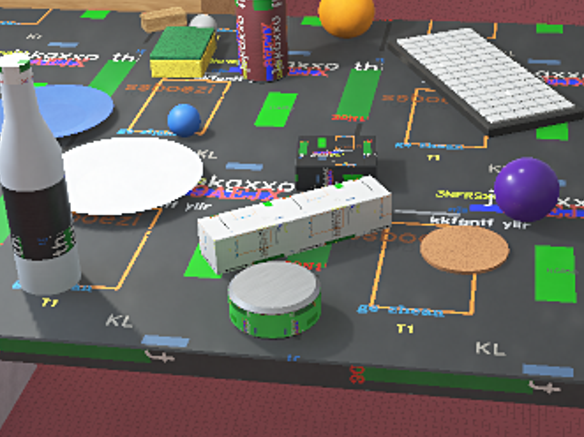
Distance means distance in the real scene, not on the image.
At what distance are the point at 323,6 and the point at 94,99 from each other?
1.189 feet

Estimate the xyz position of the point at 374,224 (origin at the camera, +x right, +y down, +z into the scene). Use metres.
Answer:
(0.086, 0.006, 1.204)

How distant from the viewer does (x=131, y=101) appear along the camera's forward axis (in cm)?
151.3

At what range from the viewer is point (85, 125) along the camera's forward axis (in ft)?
4.675

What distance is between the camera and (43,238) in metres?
1.098

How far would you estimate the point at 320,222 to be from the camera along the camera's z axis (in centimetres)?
117.2

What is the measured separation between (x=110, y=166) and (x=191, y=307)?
30.8 centimetres

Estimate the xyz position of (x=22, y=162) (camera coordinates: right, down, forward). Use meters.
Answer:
(-0.244, -0.050, 1.058)

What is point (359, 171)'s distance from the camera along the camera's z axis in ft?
4.179

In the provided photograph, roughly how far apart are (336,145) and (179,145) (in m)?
0.187

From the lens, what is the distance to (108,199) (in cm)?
128.0

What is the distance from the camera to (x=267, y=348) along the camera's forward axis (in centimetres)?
104.3

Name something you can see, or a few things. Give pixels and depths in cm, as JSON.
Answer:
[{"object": "ball", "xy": [526, 189], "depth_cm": 117.3}, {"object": "can", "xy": [274, 300], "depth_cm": 104.5}, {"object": "plate", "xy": [129, 175], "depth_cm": 132.8}]

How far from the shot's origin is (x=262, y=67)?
60.32 inches
